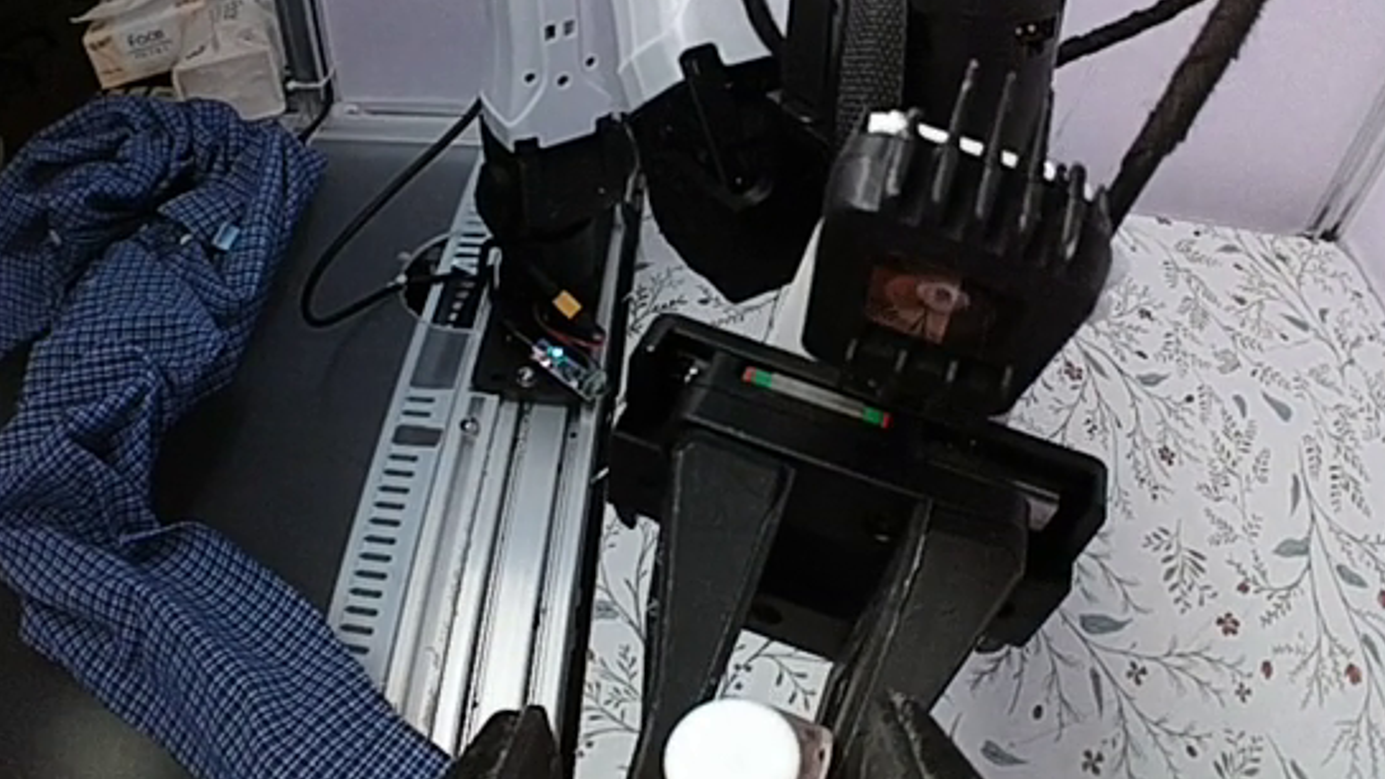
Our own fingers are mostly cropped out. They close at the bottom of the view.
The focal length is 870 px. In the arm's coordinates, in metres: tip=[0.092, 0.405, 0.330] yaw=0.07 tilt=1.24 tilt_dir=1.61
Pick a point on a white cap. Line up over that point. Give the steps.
White cap: at (731, 762)
Spot straight below the gripper: (705, 745)
Gap right in the picture ~ 0.003 m
Gap up in the picture ~ -0.003 m
Picture right, in the arm's axes = (cos(yaw), sin(yaw)) = (cos(0.07), sin(0.07)) = (0.998, 0.070)
Picture up, in the arm's axes = (-sin(yaw), cos(yaw)) = (-0.070, 0.998)
Move = gap right * picture right + gap up * picture up = 0.003 * (0.998, 0.070) + (-0.003) * (-0.070, 0.998) = (0.003, -0.003) m
Goal = tip + move = (0.092, 0.405) + (0.003, -0.003) = (0.095, 0.402) m
Length of the move = sqrt(0.003**2 + (-0.003)**2) = 0.004 m
Lined up already (within 0.02 m)? 0.004 < 0.02, so yes
